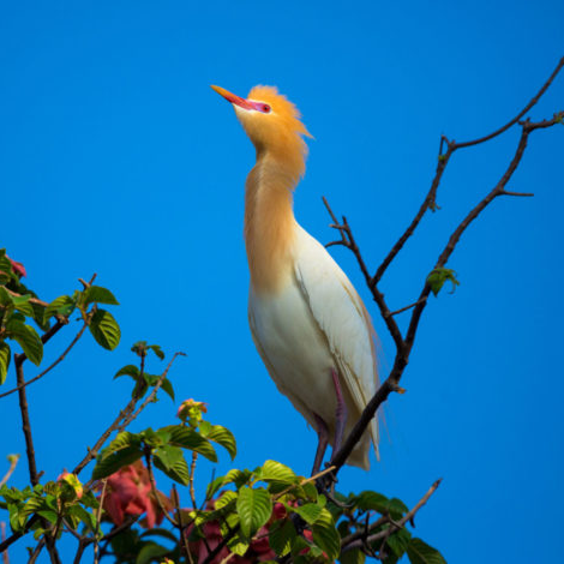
The perched bird length? ~0.50 meters
What's the perched bird's width? ~0.13 meters
Quick one: depth of the perched bird? ~1.59 meters
